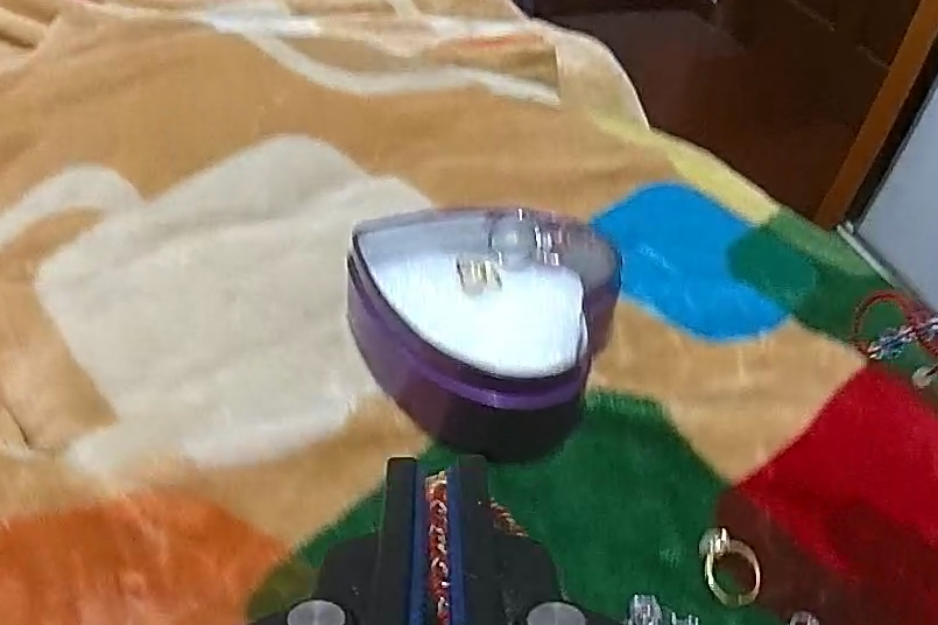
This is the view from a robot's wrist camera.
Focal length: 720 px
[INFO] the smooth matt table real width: Smooth matt table not visible
